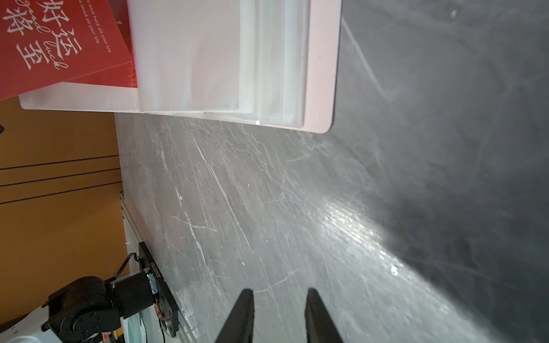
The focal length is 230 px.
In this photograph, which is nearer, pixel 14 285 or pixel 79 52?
pixel 79 52

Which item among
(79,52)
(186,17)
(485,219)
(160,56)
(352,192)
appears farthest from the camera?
(79,52)

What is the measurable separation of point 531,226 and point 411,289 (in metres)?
0.05

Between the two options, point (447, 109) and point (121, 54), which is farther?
point (121, 54)

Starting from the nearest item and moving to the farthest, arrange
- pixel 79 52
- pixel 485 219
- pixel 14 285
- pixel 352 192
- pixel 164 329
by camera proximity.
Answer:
pixel 485 219 → pixel 352 192 → pixel 79 52 → pixel 164 329 → pixel 14 285

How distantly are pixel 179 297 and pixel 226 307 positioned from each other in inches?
6.85

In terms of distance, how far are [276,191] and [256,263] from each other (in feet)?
0.22

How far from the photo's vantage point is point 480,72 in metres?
0.07

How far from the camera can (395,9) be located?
0.09m

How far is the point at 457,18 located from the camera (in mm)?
75

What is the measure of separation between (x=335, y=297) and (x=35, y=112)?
690 millimetres

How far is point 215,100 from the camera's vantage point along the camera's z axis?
0.17 meters

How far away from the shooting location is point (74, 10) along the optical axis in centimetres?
23.8

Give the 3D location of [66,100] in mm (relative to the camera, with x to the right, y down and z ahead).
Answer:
(-272, -87, 309)

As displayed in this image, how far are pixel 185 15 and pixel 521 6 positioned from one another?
19.2cm

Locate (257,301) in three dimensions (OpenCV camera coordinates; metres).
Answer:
(-0.015, 0.103, 0.199)

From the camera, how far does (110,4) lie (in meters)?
0.26

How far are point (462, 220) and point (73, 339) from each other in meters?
0.51

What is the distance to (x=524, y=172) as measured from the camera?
0.07 m

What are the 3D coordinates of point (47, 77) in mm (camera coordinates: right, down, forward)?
(-234, -90, 243)

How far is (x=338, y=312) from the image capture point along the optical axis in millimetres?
134

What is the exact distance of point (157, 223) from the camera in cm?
41.0

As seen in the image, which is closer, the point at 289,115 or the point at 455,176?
the point at 455,176
